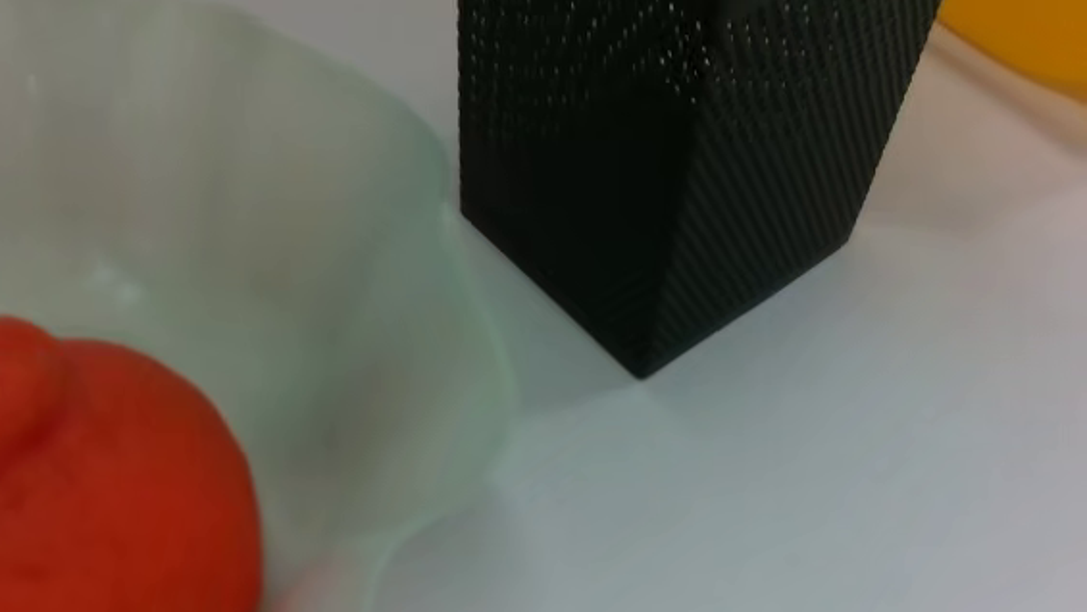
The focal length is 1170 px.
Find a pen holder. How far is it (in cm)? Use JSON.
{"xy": [687, 70], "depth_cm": 21.0}
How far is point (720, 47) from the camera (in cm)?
20.3
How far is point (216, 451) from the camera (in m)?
0.210
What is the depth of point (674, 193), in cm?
23.3
